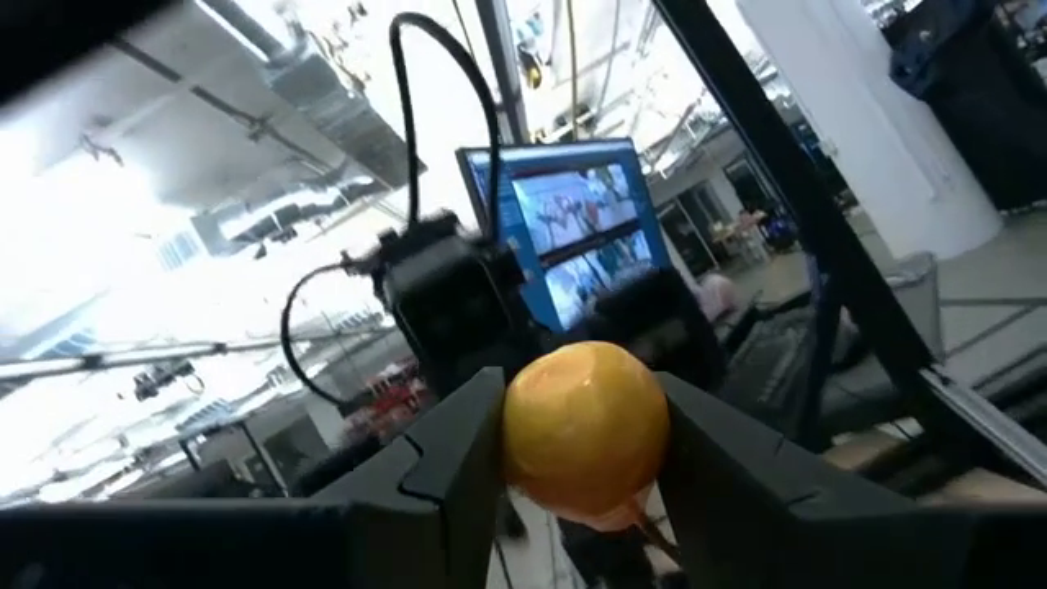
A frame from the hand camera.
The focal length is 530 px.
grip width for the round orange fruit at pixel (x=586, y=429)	29 mm
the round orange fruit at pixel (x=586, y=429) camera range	85 mm
